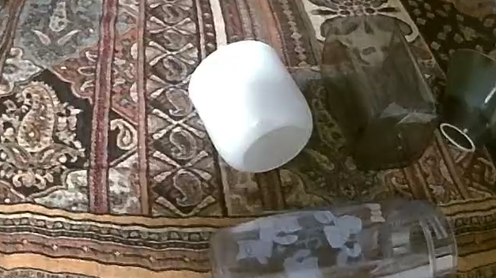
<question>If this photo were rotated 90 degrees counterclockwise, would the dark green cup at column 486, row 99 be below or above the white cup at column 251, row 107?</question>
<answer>above</answer>
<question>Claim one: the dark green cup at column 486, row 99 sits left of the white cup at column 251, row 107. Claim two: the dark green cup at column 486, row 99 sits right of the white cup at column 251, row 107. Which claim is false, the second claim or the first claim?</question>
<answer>the first claim</answer>
